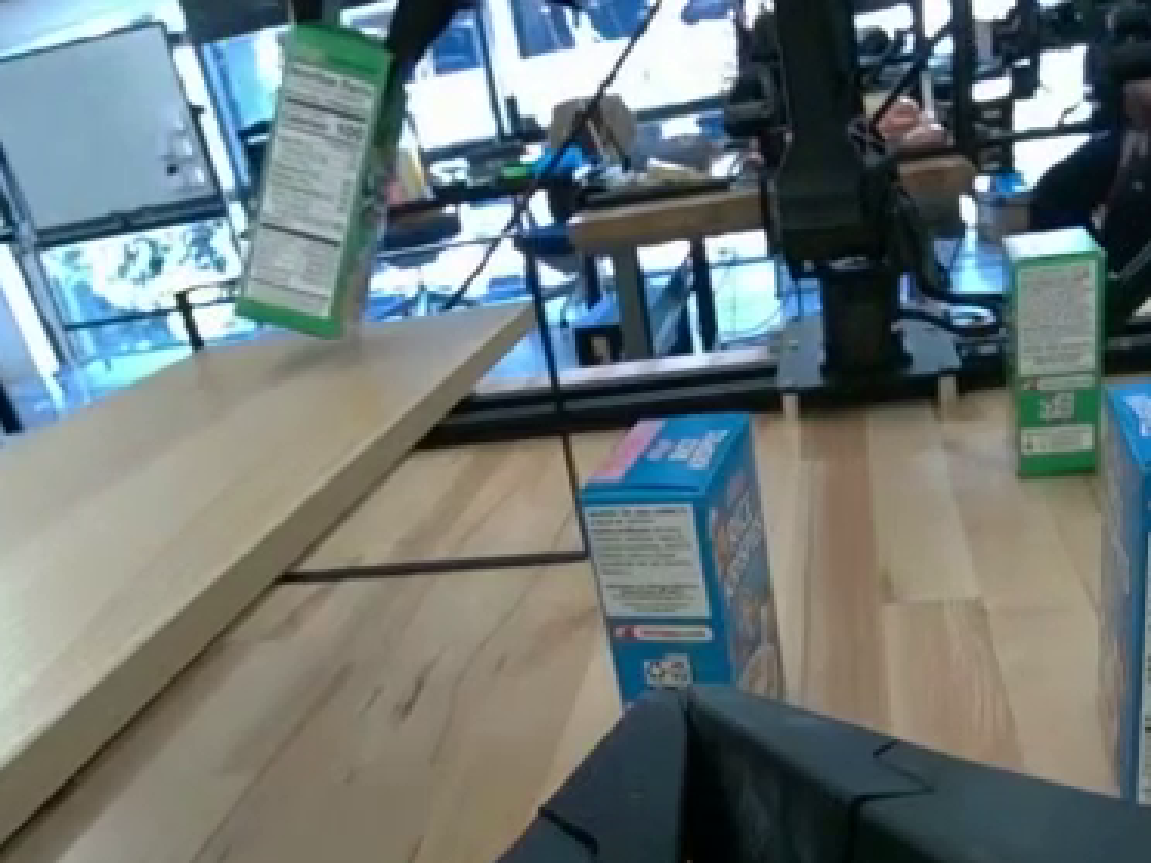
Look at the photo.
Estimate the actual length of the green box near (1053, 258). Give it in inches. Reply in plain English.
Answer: Measured end to end, the green box near (1053, 258) is approximately 5.1 in.
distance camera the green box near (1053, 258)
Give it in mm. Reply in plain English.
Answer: Along the camera's viewing axis, the green box near (1053, 258) is 501 mm out.
